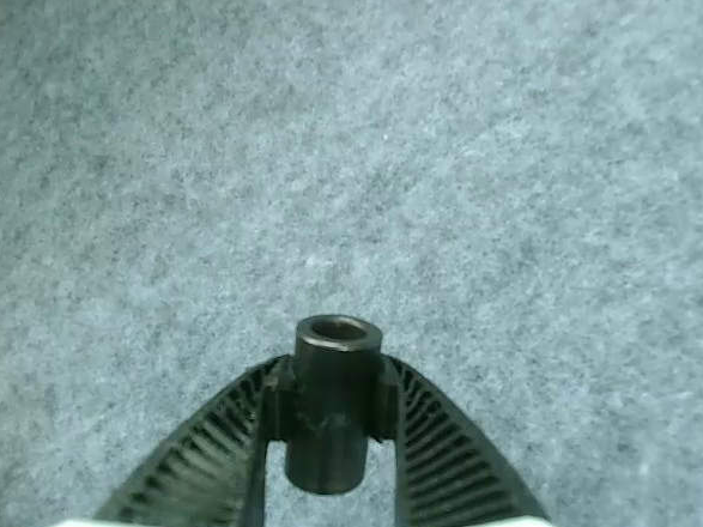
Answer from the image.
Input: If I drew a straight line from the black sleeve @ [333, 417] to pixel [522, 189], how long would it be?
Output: 9.0 cm.
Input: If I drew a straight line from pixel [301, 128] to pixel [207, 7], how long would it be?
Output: 7.3 cm.
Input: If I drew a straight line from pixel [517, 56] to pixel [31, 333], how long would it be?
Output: 20.2 cm.
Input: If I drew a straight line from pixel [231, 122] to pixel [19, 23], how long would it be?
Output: 14.0 cm.
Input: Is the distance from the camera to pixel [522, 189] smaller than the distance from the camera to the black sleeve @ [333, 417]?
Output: No.
